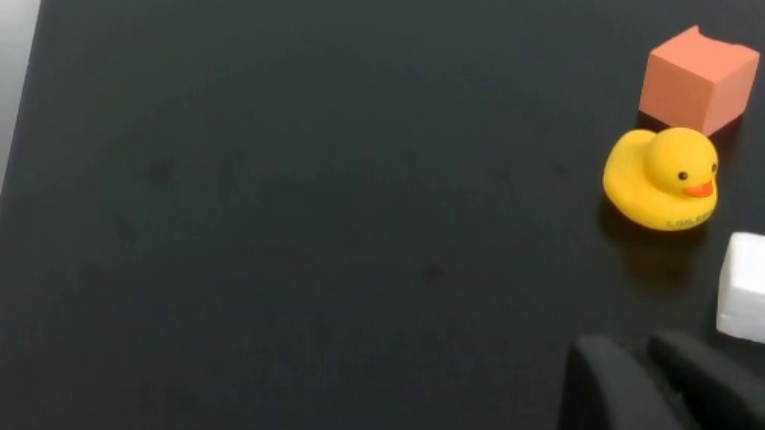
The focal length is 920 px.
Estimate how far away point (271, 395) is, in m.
0.387
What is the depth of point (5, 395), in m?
0.399
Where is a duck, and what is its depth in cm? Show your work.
Location: (662, 180)
Edge pixels: (603, 179), (715, 179)
Apparent span = 715 - 603 = 112 px
Actual span ≈ 5.1 cm
Distance = focal length · actual span / apparent span = 920 · 5.1 / 112 = 41.9 cm
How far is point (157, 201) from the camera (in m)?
0.491
